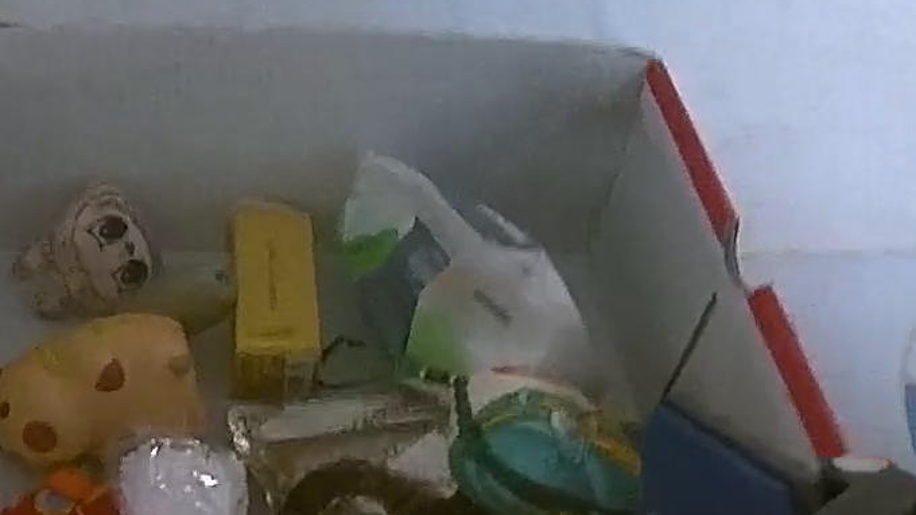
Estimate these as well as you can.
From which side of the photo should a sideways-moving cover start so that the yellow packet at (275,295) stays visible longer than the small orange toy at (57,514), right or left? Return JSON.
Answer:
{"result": "left"}
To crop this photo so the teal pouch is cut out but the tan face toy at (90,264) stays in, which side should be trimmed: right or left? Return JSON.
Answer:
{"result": "right"}
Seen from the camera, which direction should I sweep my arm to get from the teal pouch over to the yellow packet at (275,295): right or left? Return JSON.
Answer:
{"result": "left"}
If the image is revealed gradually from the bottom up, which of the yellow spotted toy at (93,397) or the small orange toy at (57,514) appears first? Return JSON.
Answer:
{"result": "the small orange toy"}
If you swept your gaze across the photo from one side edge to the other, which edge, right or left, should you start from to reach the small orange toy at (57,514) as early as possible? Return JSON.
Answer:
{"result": "left"}
